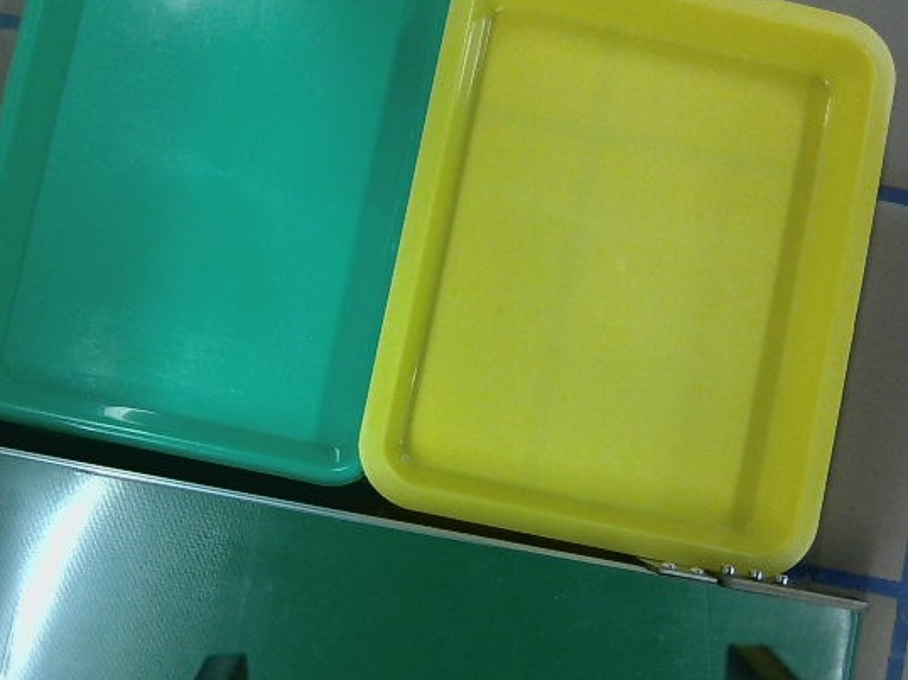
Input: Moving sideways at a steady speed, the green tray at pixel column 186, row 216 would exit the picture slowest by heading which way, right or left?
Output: right
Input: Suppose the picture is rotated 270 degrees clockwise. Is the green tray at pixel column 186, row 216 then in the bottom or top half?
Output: bottom
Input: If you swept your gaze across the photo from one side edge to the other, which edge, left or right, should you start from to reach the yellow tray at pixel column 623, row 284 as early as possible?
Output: right
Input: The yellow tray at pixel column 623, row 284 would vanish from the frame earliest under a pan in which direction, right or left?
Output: left
